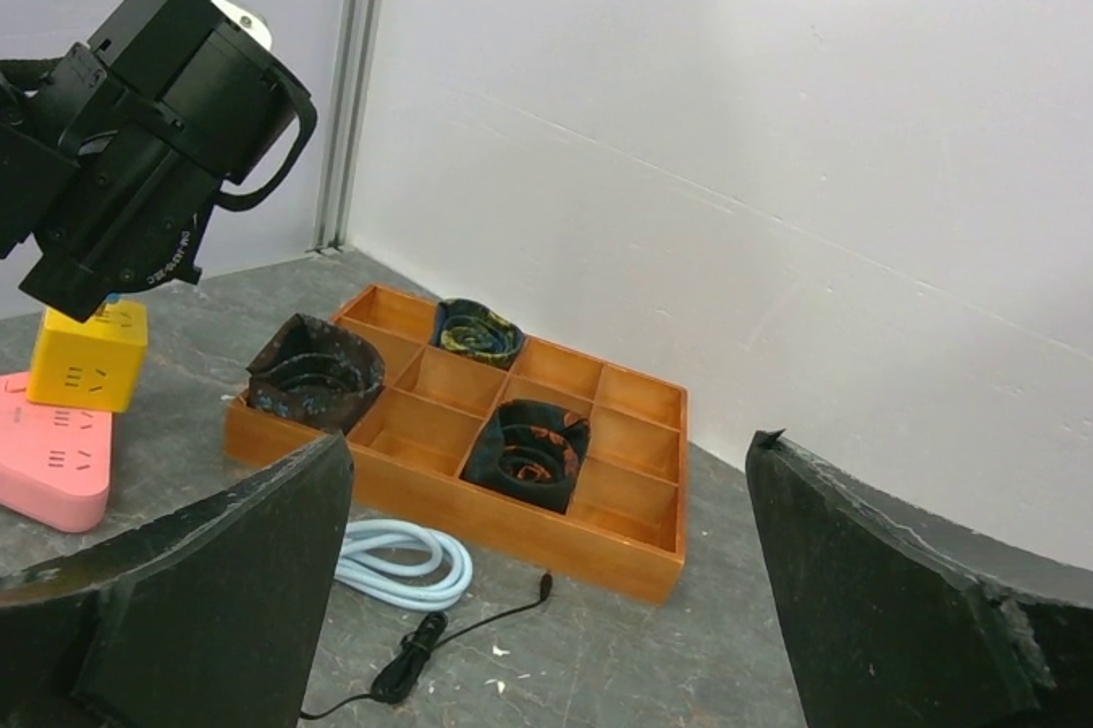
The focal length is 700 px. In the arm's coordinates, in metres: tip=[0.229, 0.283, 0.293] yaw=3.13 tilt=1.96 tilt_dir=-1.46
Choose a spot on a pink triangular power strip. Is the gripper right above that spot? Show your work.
Pink triangular power strip: at (23, 452)
Spot straight below the gripper: below the picture
Gap right in the picture ≈ -0.266 m
Gap up in the picture ≈ 0.222 m
Picture right, in the arm's axes = (cos(yaw), sin(yaw)) = (cos(3.13), sin(3.13)) = (-1.000, 0.012)
Picture up, in the arm's axes = (-sin(yaw), cos(yaw)) = (-0.012, -1.000)
Move = gap right × picture right + gap up × picture up = -0.266 × (-1.000, 0.012) + 0.222 × (-0.012, -1.000) = (0.263, -0.225) m
Goal = tip + move = (0.229, 0.283) + (0.263, -0.225) = (0.492, 0.058) m
Length of the move = √(0.263² + (-0.225)²) = 0.346 m
Lined up (within 0.02 m)? 0.346 ≥ 0.02, so no
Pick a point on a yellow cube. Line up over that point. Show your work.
Yellow cube: at (89, 355)
Spot straight below the gripper: below the picture
Gap right in the picture ≈ -0.259 m
Gap up in the picture ≈ 0.280 m
Picture right, in the arm's axes = (cos(yaw), sin(yaw)) = (cos(3.13), sin(3.13)) = (-1.000, 0.012)
Picture up, in the arm's axes = (-sin(yaw), cos(yaw)) = (-0.012, -1.000)
Move = gap right × picture right + gap up × picture up = -0.259 × (-1.000, 0.012) + 0.280 × (-0.012, -1.000) = (0.256, -0.283) m
Goal = tip + move = (0.229, 0.283) + (0.256, -0.283) = (0.485, 0.000) m
Length of the move = √(0.256² + (-0.283)²) = 0.382 m
Lined up before the move (within 0.02 m)? 0.382 ≥ 0.02, so no
